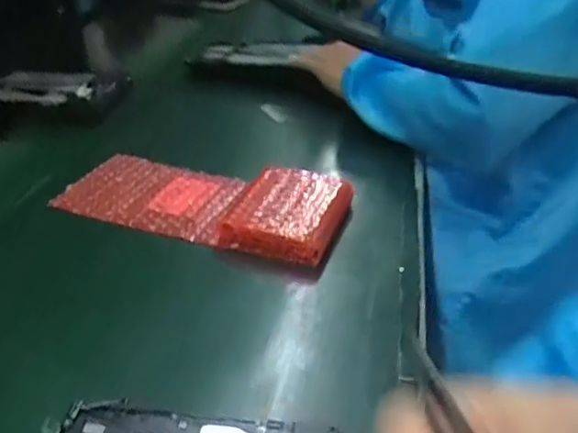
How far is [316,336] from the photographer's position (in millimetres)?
432

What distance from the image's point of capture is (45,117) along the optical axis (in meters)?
0.786

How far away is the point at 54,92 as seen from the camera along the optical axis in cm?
80.8

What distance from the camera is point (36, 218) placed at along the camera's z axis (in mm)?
544

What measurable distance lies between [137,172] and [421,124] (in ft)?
1.031

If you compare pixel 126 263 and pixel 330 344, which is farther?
pixel 126 263

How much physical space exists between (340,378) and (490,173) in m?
0.438

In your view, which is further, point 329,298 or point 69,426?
point 329,298

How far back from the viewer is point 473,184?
0.762 m

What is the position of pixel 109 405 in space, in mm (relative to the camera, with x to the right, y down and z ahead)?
(-100, 105, 330)

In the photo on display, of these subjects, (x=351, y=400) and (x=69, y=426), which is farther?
(x=351, y=400)

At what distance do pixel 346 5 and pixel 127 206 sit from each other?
658mm

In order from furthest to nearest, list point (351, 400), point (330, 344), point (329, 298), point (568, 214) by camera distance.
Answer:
point (568, 214)
point (329, 298)
point (330, 344)
point (351, 400)

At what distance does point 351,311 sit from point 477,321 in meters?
0.396

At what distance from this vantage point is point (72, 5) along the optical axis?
1671 millimetres

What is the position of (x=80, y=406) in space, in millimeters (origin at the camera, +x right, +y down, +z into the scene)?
(-116, 106, 332)

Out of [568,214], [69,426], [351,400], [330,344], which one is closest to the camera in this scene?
[69,426]

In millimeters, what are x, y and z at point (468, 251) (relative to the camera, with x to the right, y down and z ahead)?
(230, 45, 764)

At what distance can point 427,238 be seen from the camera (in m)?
0.759

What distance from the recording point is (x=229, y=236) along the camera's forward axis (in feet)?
1.711

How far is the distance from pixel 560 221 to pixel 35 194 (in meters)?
0.623

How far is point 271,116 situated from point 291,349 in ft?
1.511

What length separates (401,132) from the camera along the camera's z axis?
0.703 m
